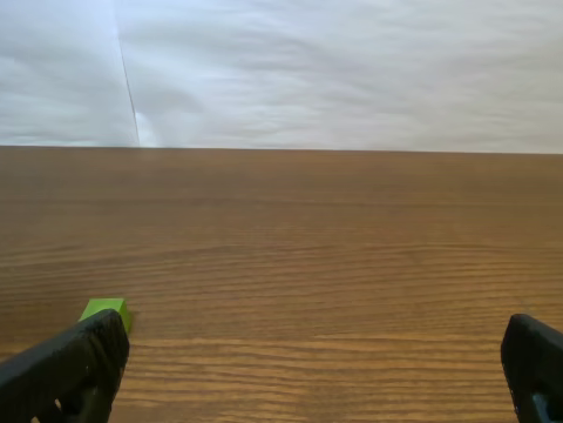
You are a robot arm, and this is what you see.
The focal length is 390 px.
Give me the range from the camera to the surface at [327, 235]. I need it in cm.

Roughly 42.6 cm from the viewpoint.

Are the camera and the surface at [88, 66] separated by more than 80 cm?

Nope

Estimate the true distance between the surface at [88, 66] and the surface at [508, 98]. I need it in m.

Just about 0.630 m.

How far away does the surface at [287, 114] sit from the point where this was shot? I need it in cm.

That's 60.3 cm.

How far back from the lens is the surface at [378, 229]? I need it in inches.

Looks like 17.1 in.

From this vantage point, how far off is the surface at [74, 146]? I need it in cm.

Somewhere near 64.0 cm.

